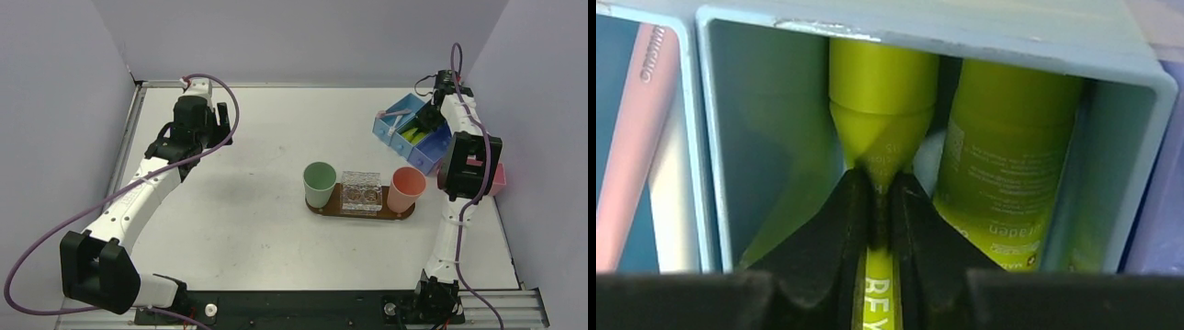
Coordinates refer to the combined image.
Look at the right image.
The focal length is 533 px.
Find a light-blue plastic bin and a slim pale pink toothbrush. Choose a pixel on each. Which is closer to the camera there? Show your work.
Light-blue plastic bin: pixel (920, 11), depth: about 9.2 cm
Slim pale pink toothbrush: pixel (634, 139), depth: about 15.3 cm
Depths: 9.2 < 15.3
Answer: light-blue plastic bin
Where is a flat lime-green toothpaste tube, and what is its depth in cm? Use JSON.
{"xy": [882, 99], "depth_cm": 12.5}
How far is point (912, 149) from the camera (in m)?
0.134
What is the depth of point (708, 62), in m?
0.089
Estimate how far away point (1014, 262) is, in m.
0.135
